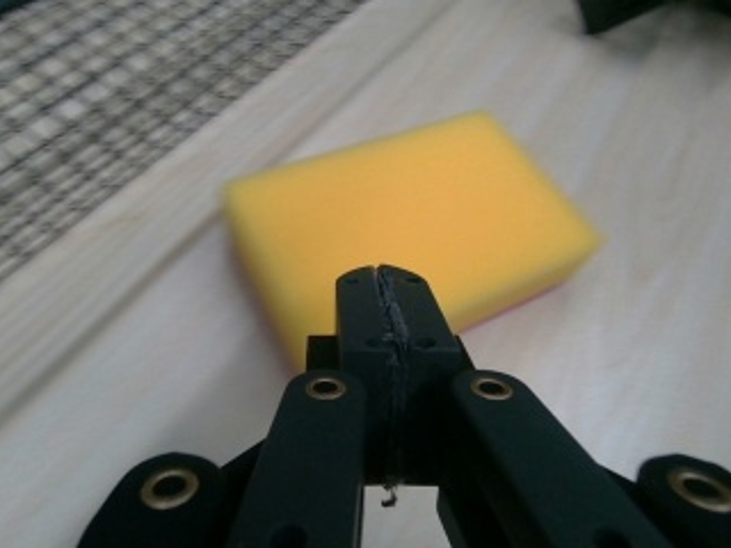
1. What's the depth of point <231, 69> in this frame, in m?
0.224 m
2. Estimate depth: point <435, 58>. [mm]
257 mm
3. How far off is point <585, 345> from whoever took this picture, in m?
0.184 m
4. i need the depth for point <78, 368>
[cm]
14.5 cm
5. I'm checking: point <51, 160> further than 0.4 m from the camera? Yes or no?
no
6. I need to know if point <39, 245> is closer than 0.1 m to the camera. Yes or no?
no
